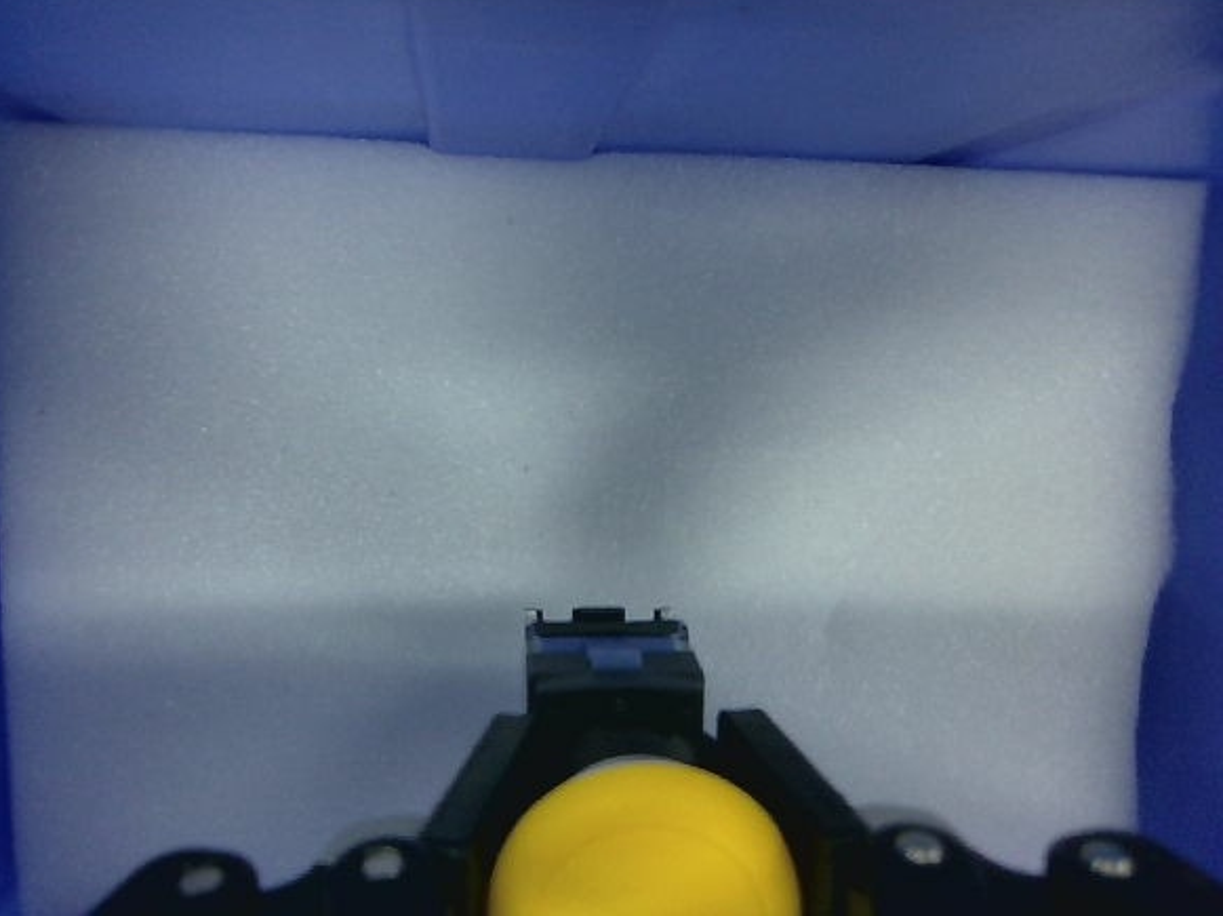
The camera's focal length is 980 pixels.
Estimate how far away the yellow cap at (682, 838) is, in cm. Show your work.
Real size ≈ 3.2 cm
Opposite edges: (510, 838), (782, 838)
Size in the image = 782 − 510 = 272 px
Distance from the camera = focal length × real size / size in the image = 980 × 3.2 / 272 = 11.5 cm
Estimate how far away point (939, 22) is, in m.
0.129
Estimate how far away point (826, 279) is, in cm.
23.1
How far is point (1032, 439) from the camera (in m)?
0.238
